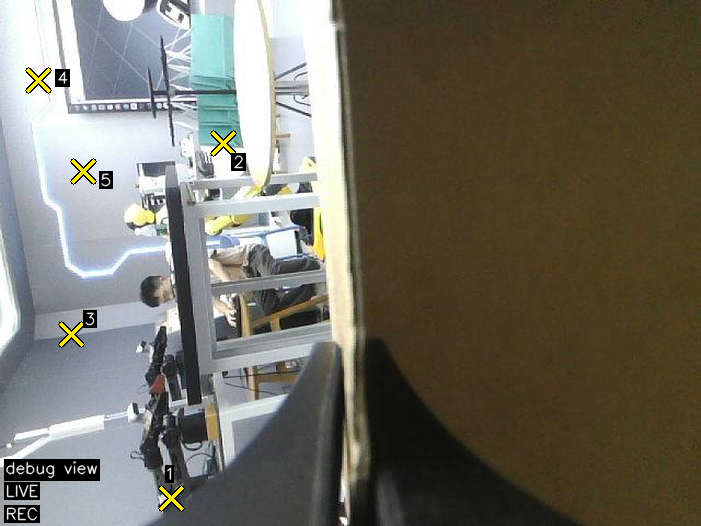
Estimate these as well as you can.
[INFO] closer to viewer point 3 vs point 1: point 1
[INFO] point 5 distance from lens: 16.0 ft
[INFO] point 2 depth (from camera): 10.8 ft
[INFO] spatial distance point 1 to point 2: 6.6 ft
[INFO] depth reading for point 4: 15.2 ft
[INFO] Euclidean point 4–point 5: 2.7 ft
